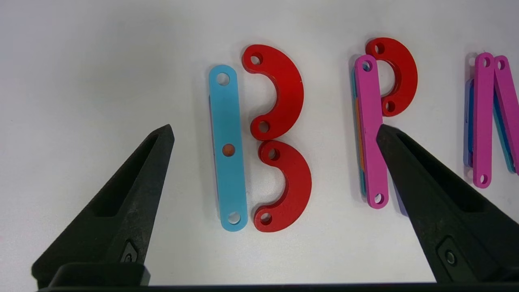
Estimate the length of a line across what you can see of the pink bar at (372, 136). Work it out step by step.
Actual span ~ 13.0 cm
Endpoints: (365, 55), (379, 208)
Span in the image = sqrt((379 - 365)**2 + (208 - 55)**2) = 154 px
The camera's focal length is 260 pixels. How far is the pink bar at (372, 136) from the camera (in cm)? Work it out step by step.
Depth = focal length * actual span / span in the image = 260 * 13.0 / 154 = 21.9 cm
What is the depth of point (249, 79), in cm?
20.2
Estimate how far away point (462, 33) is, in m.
0.255
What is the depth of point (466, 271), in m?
0.071
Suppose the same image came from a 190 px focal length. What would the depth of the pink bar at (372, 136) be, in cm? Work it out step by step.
Depth = focal length * actual span / span in the image = 190 * 13.0 / 154 = 16.0 cm
